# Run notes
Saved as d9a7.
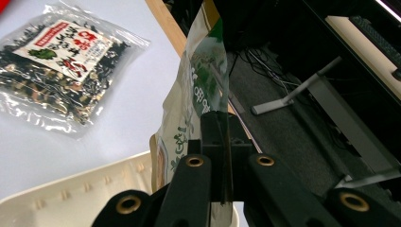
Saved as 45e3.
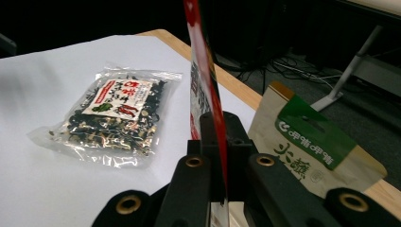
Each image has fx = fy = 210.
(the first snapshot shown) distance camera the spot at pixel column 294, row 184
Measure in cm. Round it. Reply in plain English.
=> The camera is 6 centimeters from the spot at pixel column 294, row 184.
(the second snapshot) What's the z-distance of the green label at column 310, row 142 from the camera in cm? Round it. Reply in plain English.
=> 21 centimeters, roughly.
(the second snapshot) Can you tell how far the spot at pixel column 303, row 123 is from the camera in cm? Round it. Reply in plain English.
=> Approximately 21 centimeters.
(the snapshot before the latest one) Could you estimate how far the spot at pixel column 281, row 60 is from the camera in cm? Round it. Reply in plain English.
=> Its depth is about 206 centimeters.
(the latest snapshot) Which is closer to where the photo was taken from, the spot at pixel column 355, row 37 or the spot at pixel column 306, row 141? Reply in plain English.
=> Looks like the spot at pixel column 306, row 141.
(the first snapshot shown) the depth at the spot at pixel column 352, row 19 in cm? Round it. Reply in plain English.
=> Looks like 111 centimeters.
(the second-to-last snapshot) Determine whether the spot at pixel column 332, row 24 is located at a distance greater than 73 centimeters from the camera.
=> yes
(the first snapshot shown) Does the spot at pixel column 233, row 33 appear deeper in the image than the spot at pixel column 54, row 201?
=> yes
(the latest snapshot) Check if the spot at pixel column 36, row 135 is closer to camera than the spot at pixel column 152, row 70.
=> yes
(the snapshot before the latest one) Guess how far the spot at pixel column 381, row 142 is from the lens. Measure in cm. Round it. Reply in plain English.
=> I'd say 132 centimeters.
